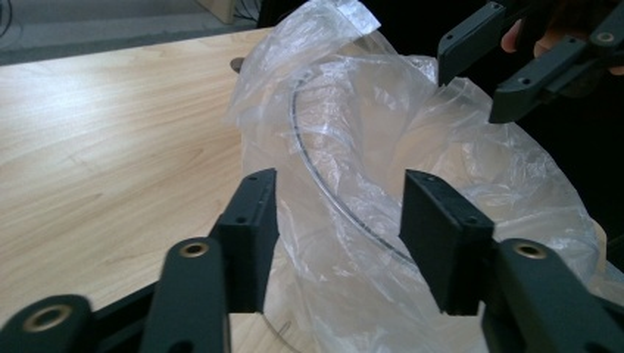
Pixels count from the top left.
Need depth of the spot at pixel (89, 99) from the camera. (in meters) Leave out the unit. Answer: 0.318
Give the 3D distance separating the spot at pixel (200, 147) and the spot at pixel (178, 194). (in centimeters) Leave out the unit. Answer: 6.3
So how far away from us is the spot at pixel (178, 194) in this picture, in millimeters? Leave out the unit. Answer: 279
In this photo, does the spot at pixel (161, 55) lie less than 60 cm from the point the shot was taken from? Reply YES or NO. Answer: YES
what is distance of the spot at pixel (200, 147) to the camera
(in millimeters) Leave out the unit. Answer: 322
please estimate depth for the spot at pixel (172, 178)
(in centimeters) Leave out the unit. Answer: 28.8
